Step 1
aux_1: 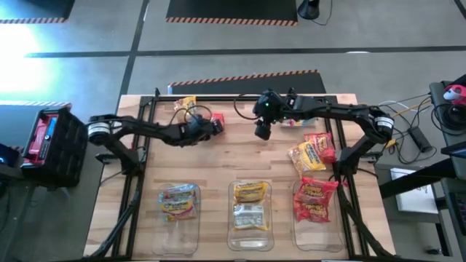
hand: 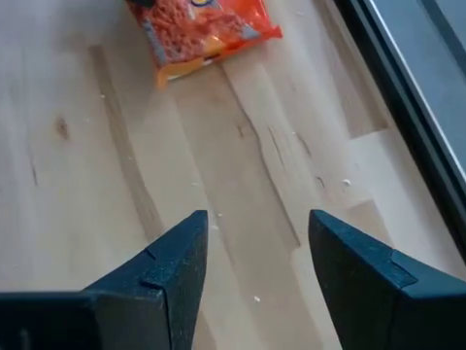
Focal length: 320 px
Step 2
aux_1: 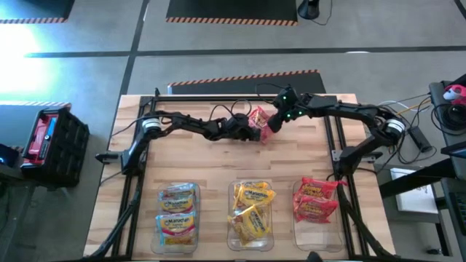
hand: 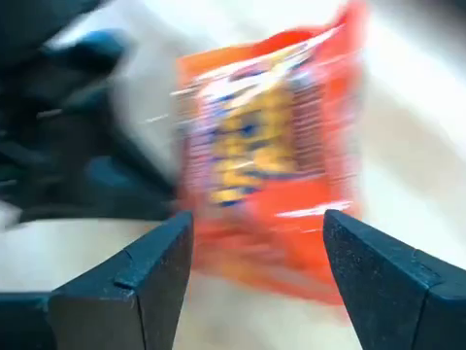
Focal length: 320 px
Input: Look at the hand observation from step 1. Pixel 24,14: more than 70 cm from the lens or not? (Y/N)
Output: N
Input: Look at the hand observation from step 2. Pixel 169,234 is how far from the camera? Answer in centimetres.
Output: The depth is 8.4 cm.
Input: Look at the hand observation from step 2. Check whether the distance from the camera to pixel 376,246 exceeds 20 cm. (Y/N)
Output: N
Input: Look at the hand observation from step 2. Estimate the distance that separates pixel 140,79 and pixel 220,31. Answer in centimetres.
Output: About 6.9 cm, straight-line.
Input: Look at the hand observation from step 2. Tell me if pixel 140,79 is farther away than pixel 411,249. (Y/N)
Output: Y
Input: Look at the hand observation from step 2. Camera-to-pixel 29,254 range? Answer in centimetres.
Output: That's 24.3 cm.
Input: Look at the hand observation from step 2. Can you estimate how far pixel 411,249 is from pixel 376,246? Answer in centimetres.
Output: I'd say 0.8 cm.
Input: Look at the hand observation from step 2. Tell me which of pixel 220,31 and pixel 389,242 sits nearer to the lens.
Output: It looks like pixel 389,242 is nearer.
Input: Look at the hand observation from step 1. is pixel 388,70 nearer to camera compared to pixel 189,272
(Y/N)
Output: N
